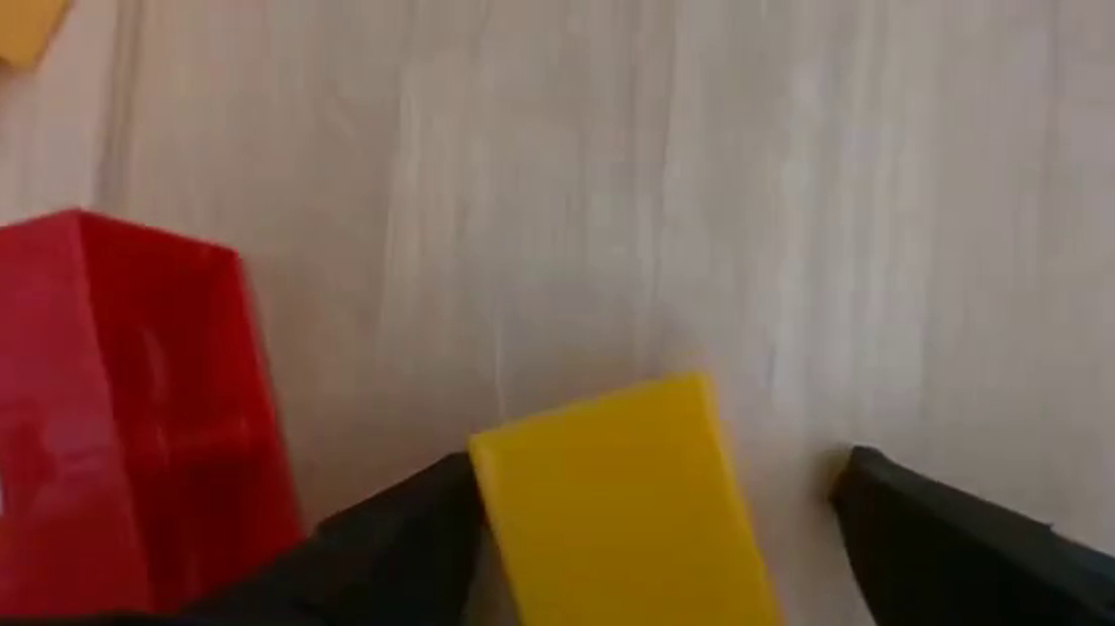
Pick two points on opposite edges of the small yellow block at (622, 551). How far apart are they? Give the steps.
Physical span ≈ 2.9 cm
Endpoints: (512, 586), (745, 513)
Apparent span = √((745 - 512)² + (586 - 513)²) = 244 px
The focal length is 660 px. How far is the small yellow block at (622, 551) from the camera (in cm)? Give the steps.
Distance = focal length × physical span / apparent span = 660 × 2.9 / 244 = 7.8 cm
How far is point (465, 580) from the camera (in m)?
0.099
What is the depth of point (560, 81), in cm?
11.0
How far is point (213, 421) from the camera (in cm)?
9.6
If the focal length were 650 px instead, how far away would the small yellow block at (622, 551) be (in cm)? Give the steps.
Distance = focal length × physical span / apparent span = 650 × 2.9 / 244 = 7.7 cm
